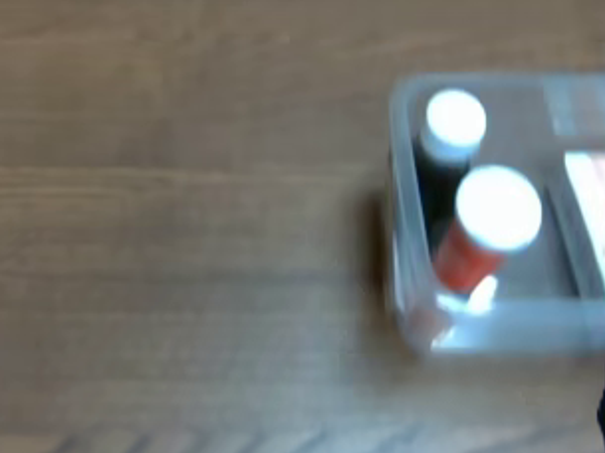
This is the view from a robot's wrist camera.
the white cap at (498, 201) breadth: 0.034 metres
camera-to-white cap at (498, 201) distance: 0.262 metres
